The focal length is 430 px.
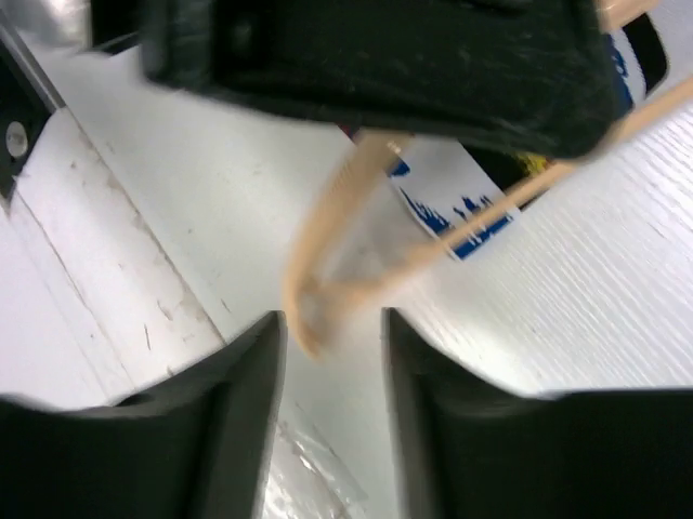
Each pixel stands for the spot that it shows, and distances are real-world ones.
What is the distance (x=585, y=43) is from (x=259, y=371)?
0.09 metres

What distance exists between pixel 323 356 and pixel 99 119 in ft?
0.82

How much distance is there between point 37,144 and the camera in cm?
35.8

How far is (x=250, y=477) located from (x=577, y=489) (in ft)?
0.27

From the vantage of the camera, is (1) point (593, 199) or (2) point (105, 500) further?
(1) point (593, 199)

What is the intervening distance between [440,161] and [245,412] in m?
0.14

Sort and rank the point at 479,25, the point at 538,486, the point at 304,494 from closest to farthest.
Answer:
the point at 538,486
the point at 479,25
the point at 304,494

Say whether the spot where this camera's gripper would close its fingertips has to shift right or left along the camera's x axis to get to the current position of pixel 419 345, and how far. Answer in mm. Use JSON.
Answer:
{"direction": "right", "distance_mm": 23}

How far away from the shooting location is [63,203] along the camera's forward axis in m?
0.35

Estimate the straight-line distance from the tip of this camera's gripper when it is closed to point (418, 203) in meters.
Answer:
0.08

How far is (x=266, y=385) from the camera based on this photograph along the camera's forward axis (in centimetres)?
11.4

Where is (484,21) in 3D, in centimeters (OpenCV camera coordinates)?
(2.1, -3.8, 6.6)

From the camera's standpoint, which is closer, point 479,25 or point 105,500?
point 105,500

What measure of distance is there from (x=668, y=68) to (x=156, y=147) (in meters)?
0.29

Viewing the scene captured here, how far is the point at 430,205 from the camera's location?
203mm

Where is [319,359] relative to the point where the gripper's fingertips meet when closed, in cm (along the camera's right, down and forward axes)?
(-1.1, 3.7, 10.0)

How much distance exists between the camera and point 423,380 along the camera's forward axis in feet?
0.28

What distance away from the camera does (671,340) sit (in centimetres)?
17.5

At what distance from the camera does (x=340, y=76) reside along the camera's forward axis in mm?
69

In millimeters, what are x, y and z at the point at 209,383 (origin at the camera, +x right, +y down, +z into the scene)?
(-27, 24, 84)

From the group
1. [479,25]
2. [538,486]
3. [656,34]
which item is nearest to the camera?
[538,486]

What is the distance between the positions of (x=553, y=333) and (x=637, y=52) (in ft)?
0.38

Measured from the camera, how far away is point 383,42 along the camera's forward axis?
67mm

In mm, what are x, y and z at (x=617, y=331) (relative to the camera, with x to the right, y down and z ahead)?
(116, 30, 183)

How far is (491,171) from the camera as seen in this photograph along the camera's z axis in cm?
18.2

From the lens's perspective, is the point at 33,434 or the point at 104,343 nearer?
the point at 33,434

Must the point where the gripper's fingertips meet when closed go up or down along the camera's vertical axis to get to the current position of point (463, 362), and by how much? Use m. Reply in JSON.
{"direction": "down", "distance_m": 0.031}
